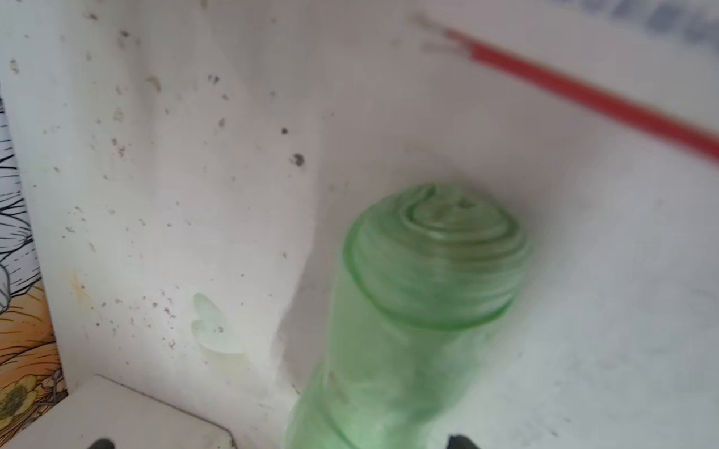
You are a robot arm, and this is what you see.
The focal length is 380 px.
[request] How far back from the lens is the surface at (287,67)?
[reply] about 110 mm
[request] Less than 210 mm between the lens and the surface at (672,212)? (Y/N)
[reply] Y
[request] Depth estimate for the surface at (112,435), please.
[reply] about 214 mm
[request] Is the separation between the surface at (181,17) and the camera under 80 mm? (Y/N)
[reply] N
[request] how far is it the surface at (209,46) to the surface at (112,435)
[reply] about 231 mm
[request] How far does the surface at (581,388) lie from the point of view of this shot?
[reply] about 111 mm
